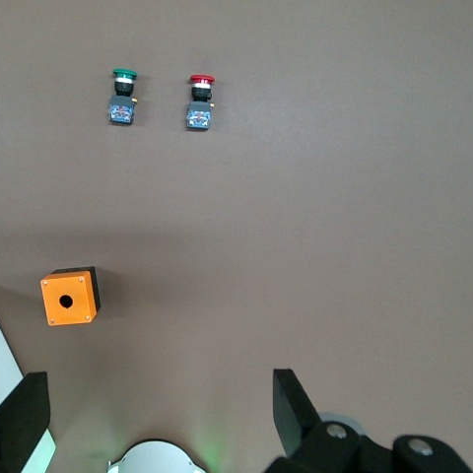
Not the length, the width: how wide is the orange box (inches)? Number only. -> 3.3
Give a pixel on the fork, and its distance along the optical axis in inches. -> not in frame
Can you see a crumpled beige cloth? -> no
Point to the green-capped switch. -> (124, 96)
